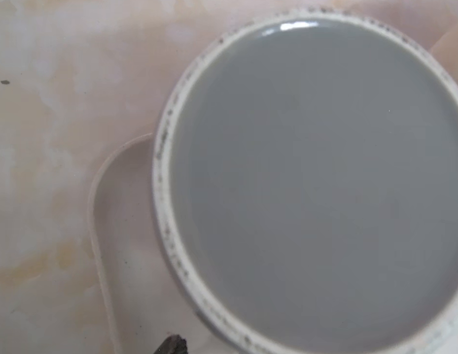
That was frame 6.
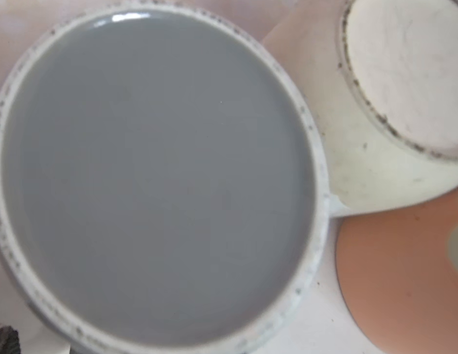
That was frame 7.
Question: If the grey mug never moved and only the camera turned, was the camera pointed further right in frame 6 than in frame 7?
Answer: no

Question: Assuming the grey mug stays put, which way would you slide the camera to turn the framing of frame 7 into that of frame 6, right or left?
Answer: left

